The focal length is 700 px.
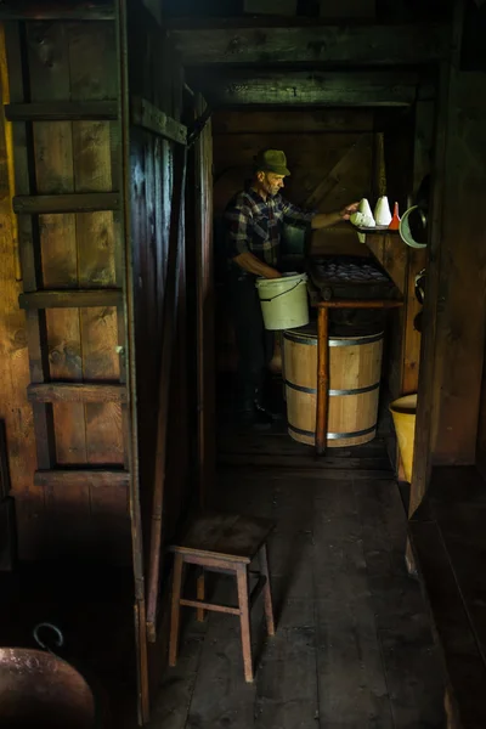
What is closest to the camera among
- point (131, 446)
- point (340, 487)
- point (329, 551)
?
point (131, 446)

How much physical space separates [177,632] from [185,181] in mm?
2414

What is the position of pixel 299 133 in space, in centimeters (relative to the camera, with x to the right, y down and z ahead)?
(58, -239, 718)

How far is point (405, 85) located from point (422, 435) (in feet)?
8.71

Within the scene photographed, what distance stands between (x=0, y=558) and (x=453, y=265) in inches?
121

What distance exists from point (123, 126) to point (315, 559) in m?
3.00

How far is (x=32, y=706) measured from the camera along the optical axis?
2.52 metres

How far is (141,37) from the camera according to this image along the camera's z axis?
2.92m

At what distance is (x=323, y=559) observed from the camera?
4.45 m

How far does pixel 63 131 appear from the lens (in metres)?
3.57

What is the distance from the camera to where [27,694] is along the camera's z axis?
2.52m

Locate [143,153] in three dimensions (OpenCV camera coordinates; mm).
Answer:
(-411, -875, 2889)

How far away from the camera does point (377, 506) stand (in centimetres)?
515

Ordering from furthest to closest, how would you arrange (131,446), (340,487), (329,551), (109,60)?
(340,487) → (329,551) → (109,60) → (131,446)

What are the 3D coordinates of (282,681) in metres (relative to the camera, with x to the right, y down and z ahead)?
(0.19, 1.51, 3.32)

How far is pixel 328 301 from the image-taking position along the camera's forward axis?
5.77 meters

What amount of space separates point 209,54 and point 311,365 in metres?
2.97

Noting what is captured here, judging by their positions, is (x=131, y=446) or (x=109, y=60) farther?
(x=109, y=60)

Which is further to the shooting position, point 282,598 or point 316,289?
point 316,289

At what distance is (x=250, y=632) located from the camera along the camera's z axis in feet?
11.1

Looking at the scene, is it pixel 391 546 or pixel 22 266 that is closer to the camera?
pixel 22 266

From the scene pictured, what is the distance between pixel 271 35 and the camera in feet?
11.6

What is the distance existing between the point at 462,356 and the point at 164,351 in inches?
59.8
